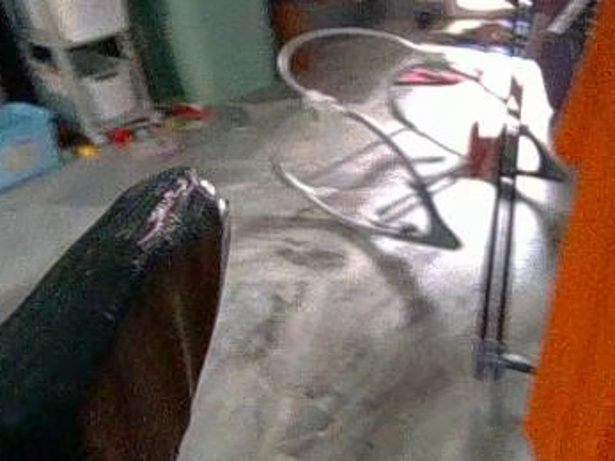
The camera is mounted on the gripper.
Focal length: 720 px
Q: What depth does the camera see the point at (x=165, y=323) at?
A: Somewhere near 8.2 cm.
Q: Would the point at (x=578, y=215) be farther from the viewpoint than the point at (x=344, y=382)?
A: nope
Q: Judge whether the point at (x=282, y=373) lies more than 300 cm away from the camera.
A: nope
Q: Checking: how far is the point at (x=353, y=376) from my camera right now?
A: I'd say 117.7 cm.
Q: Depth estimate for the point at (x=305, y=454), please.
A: It's roughly 106.4 cm from the lens.
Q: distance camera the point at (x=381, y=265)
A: 141.3 cm.
